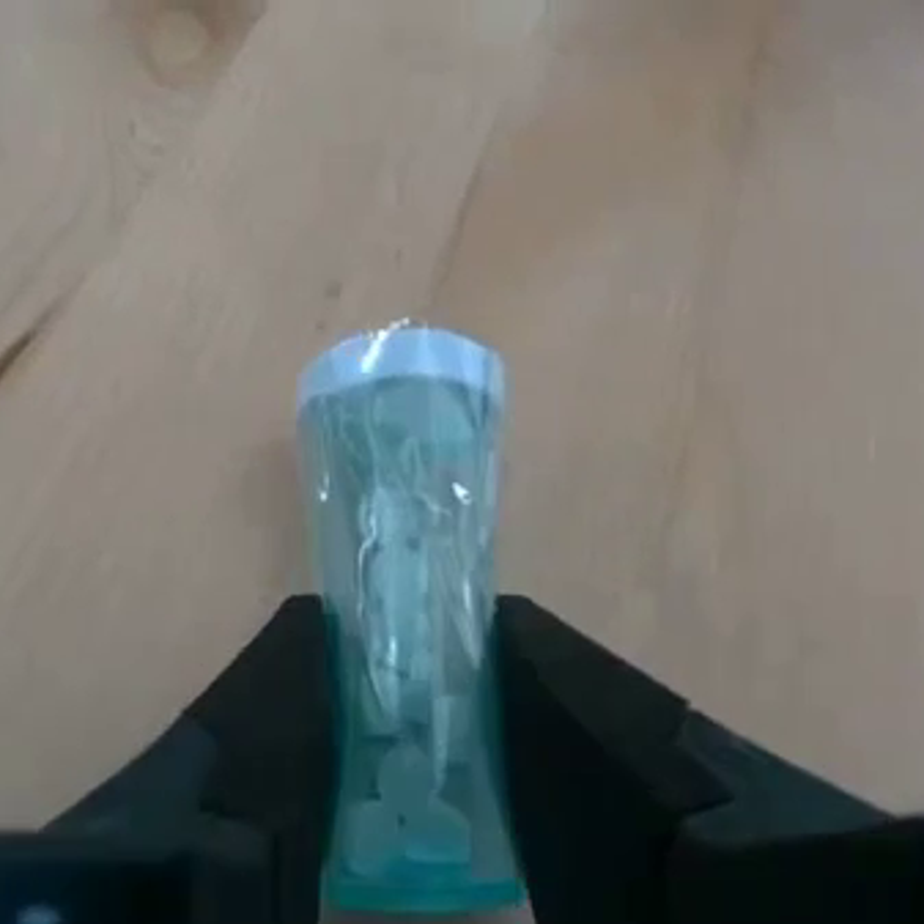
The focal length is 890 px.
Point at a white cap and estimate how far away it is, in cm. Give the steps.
Pixel: (404, 352)
Endpoints: (306, 367), (501, 359)
Apparent size = √((501 - 306)² + (367 - 359)²) = 195 px
Actual size ≈ 2.4 cm
Distance from the camera = focal length × actual size / apparent size = 890 × 2.4 / 195 = 11.0 cm
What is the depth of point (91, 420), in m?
0.12
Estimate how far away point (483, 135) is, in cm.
16.5
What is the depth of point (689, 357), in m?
0.15
